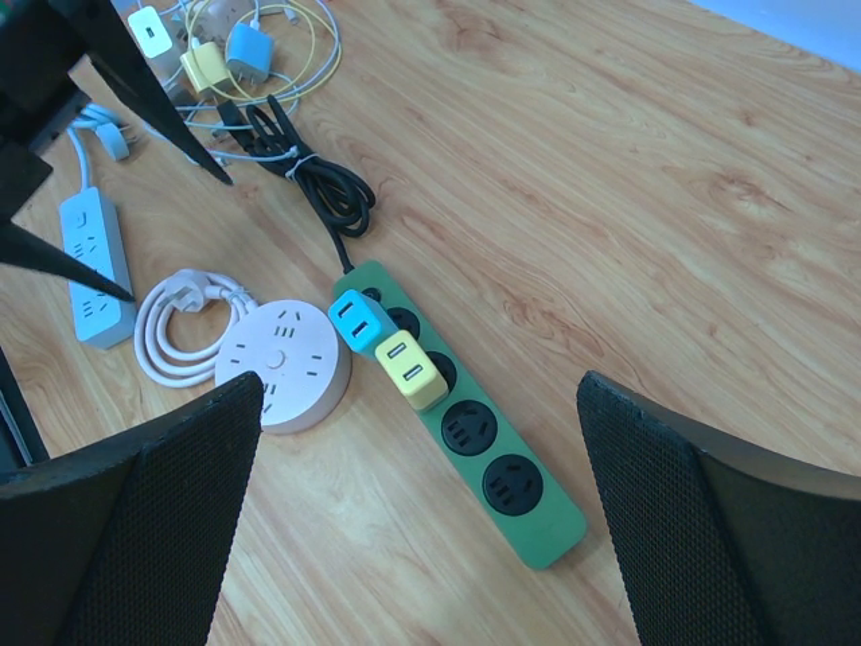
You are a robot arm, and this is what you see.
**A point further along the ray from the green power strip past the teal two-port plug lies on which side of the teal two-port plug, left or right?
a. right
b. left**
b. left

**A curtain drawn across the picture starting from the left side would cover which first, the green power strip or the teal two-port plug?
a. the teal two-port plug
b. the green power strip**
a. the teal two-port plug

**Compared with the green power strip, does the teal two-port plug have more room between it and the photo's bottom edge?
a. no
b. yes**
b. yes

